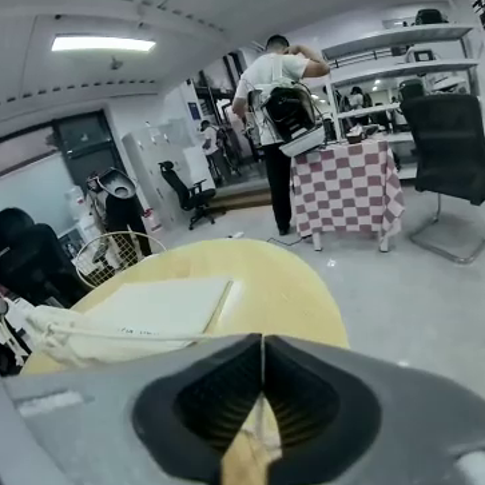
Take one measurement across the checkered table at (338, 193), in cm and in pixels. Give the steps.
True size ~ 71.2 cm
Edges: (293, 195), (402, 192)
Size in the image = sqrt((402 - 293)**2 + (195 - 192)**2) = 109 px
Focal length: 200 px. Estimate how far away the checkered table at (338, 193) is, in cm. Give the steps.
Distance = focal length * true size / size in the image = 200 * 71.2 / 109 = 130.6 cm
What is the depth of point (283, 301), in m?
0.257
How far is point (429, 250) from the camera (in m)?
1.219
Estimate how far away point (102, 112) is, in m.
2.950
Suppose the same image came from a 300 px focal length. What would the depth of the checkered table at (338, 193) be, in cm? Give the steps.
Distance = focal length * true size / size in the image = 300 * 71.2 / 109 = 196.0 cm
